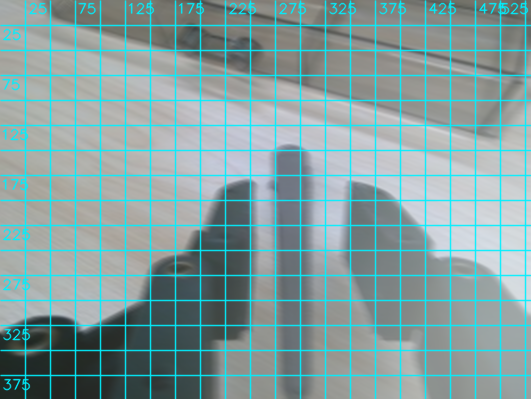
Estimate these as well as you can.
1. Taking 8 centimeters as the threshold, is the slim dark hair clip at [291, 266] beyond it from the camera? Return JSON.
{"result": true}
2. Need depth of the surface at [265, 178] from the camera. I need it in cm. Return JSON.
{"result_cm": 13.8}
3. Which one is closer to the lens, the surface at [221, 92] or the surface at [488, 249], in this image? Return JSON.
{"result": "surface at [488, 249]"}
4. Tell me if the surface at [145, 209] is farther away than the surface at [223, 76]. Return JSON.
{"result": false}
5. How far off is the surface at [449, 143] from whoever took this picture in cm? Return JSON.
{"result_cm": 13.6}
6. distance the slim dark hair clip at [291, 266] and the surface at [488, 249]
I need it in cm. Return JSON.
{"result_cm": 6.5}
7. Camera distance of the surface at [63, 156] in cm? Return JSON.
{"result_cm": 15.4}
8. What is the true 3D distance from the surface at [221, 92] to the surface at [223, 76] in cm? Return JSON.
{"result_cm": 0.9}
